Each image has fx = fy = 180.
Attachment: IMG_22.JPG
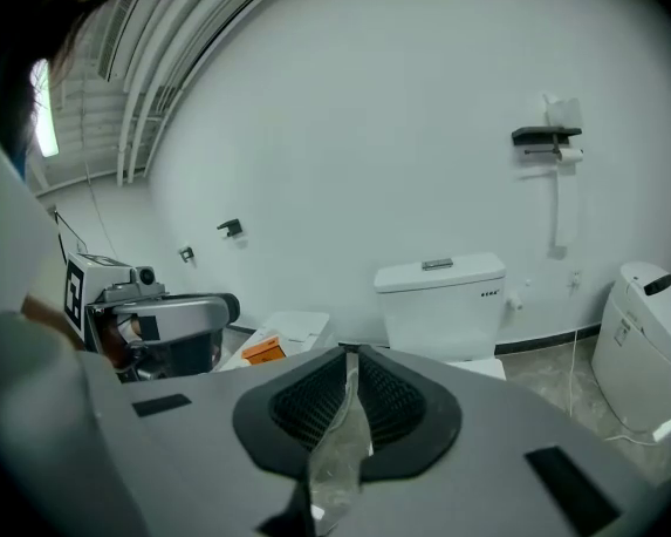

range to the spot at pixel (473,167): 49.4 cm
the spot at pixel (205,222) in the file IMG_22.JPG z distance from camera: 135.0 cm
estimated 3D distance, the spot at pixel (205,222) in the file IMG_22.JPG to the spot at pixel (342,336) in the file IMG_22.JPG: 147.7 cm
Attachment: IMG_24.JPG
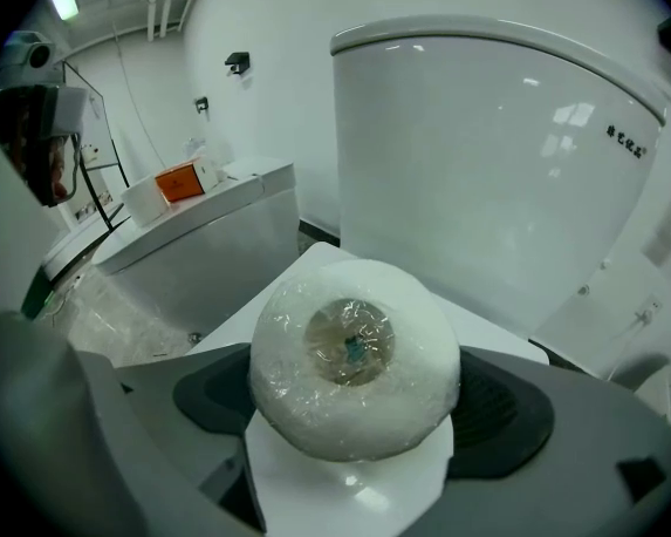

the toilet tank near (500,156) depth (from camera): 9.9 cm
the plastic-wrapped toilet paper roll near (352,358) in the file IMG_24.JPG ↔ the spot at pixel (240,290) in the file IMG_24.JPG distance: 61.0 cm
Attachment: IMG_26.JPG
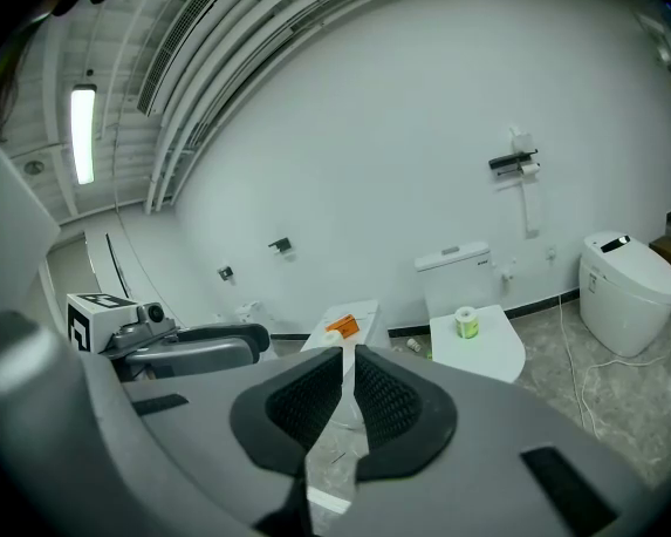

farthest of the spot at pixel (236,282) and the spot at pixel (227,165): the spot at pixel (236,282)
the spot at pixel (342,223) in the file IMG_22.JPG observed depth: 83.2 cm
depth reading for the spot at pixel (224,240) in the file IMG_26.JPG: 192.1 cm
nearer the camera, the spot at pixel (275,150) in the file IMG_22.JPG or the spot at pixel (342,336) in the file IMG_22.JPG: the spot at pixel (275,150) in the file IMG_22.JPG
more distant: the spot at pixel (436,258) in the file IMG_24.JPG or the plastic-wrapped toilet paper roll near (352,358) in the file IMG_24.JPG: the spot at pixel (436,258) in the file IMG_24.JPG
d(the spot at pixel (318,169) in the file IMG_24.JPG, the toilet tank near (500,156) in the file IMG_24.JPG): 77.3 cm
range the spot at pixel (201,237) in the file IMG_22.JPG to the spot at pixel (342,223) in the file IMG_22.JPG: 145.7 cm
